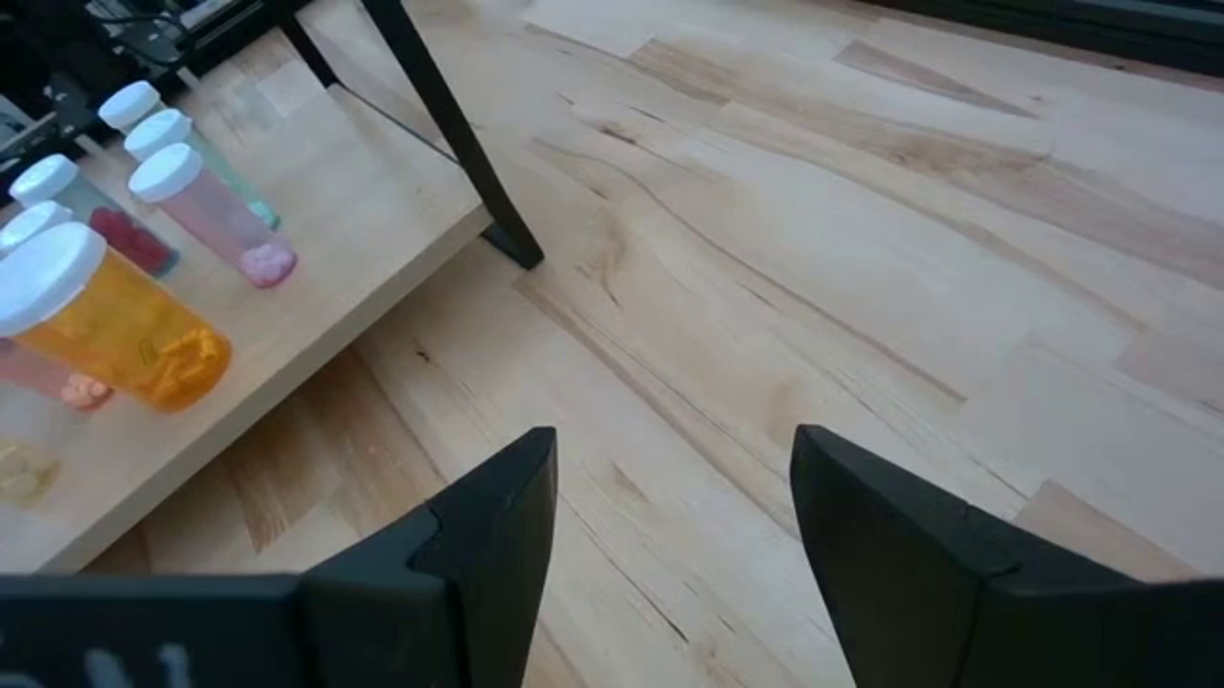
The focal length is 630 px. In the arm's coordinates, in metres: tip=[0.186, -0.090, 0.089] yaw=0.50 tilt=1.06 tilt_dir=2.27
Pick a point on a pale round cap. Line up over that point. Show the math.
Pale round cap: at (125, 107)
Spot straight below the gripper: (761, 609)
Error right in the picture ≈ -0.249 m
Error up in the picture ≈ 0.214 m
Picture right, in the arm's axes = (cos(yaw), sin(yaw)) = (cos(0.50), sin(0.50)) = (0.878, 0.479)
Picture up, in the arm's axes = (-sin(yaw), cos(yaw)) = (-0.479, 0.878)
Move = error right * picture right + error up * picture up = -0.249 * (0.878, 0.479) + 0.214 * (-0.479, 0.878) = (-0.321, 0.069) m
Goal = tip + move = (0.186, -0.090) + (-0.321, 0.069) = (-0.135, -0.021) m
Distance to move = sqrt((-0.321)^2 + 0.069^2) = 0.328 m
Lined up already (within 0.02 m)? 0.328 >= 0.02, so no
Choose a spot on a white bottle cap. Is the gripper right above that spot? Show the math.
White bottle cap: at (163, 174)
Spot straight below the gripper: (761, 609)
Error right in the picture ≈ -0.188 m
Error up in the picture ≈ 0.144 m
Picture right, in the arm's axes = (cos(yaw), sin(yaw)) = (cos(0.50), sin(0.50)) = (0.878, 0.479)
Picture up, in the arm's axes = (-sin(yaw), cos(yaw)) = (-0.479, 0.878)
Move = error right * picture right + error up * picture up = -0.188 * (0.878, 0.479) + 0.144 * (-0.479, 0.878) = (-0.234, 0.036) m
Goal = tip + move = (0.186, -0.090) + (-0.234, 0.036) = (-0.048, -0.054) m
Distance to move = sqrt((-0.234)^2 + 0.036^2) = 0.237 m
Lined up (within 0.02 m)? 0.237 >= 0.02, so no
